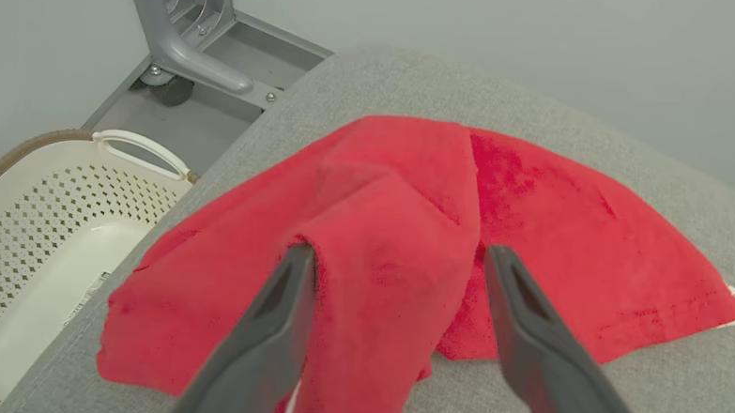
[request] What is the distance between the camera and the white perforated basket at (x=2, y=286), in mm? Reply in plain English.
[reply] The camera is separated from the white perforated basket at (x=2, y=286) by 533 millimetres.
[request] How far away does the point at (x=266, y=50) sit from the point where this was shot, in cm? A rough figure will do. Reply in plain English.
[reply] The point at (x=266, y=50) has a depth from the camera of 84 centimetres.
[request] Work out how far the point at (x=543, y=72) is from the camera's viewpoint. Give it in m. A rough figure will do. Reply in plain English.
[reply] The range from the camera to the point at (x=543, y=72) is 0.61 metres.
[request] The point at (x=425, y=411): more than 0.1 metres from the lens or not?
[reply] Yes
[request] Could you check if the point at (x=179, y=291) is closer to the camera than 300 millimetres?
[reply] Yes
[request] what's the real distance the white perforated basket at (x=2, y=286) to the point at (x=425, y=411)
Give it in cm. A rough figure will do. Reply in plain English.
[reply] The distance of the white perforated basket at (x=2, y=286) from the point at (x=425, y=411) is about 56 centimetres.
